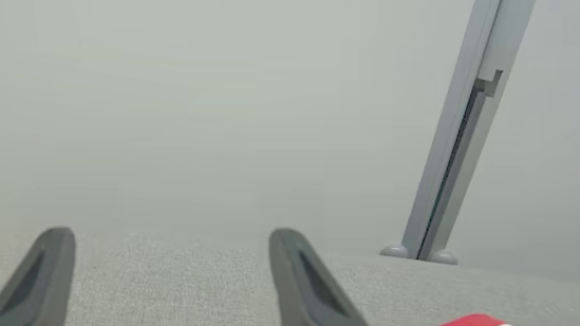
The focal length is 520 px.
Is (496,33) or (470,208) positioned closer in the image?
(496,33)

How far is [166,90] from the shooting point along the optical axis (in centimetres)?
72.3

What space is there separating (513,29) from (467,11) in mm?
64

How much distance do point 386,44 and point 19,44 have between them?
19.78 inches

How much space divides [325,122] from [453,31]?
0.634 feet

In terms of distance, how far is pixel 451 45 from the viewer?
2.388 ft

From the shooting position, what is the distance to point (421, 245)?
830 mm

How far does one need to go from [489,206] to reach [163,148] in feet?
1.578

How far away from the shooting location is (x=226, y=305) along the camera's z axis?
35.8 cm

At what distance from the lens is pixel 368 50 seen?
0.723 m

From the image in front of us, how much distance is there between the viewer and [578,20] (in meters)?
0.728

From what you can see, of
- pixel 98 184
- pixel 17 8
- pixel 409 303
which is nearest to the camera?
pixel 409 303

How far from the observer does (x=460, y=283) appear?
18.00 inches

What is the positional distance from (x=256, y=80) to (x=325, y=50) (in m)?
0.099

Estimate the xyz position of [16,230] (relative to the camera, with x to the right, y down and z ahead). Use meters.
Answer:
(-0.241, 0.058, 0.421)

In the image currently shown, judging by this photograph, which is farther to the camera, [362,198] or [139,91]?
[362,198]

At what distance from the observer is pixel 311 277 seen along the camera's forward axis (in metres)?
0.092

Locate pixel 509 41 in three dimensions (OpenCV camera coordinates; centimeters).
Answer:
(27.3, -15.2, 73.0)

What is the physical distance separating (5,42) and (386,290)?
611 millimetres

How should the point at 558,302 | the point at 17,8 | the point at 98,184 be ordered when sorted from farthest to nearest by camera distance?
the point at 98,184 > the point at 17,8 > the point at 558,302

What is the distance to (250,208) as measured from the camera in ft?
2.586

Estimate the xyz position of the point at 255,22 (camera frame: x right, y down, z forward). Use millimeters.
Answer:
(-48, -185, 702)

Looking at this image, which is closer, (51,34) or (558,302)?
(558,302)
